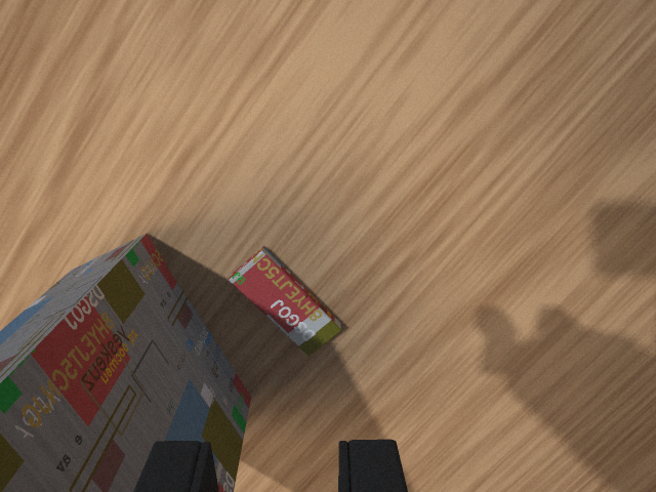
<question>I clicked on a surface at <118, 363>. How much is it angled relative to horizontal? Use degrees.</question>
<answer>90</answer>
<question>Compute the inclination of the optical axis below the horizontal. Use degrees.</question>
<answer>70</answer>
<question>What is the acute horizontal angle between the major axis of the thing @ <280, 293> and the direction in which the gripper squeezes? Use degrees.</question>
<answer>49</answer>
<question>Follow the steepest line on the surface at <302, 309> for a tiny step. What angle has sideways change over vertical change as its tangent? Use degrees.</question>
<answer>90</answer>
